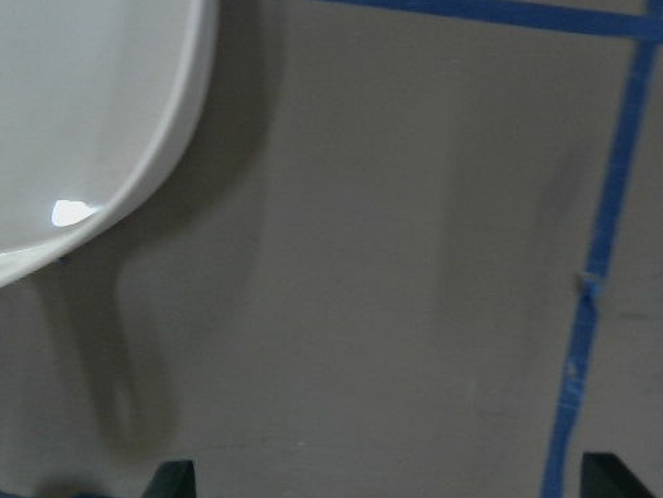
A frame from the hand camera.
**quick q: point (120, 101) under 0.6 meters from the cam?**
yep

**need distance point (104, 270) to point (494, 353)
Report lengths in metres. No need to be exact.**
0.18

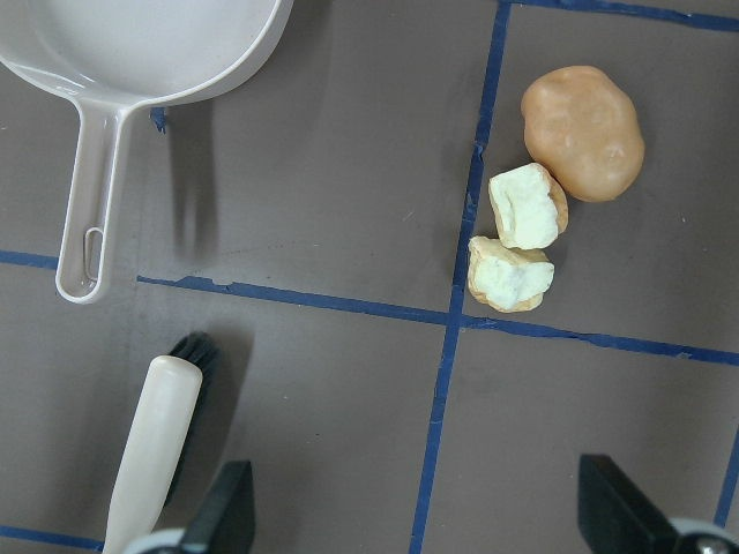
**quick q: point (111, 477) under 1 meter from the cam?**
yep

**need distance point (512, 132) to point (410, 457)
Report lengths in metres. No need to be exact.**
0.26

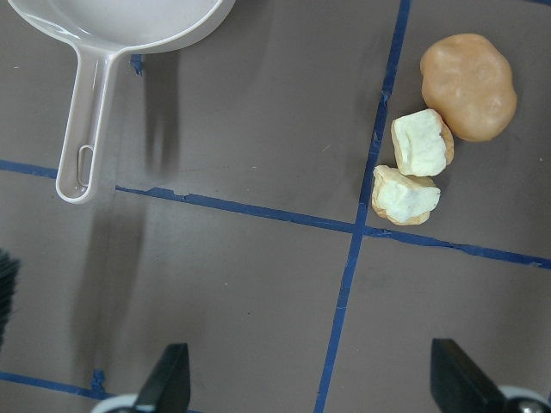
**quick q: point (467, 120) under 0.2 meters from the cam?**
nope

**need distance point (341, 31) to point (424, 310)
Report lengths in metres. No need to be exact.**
0.29

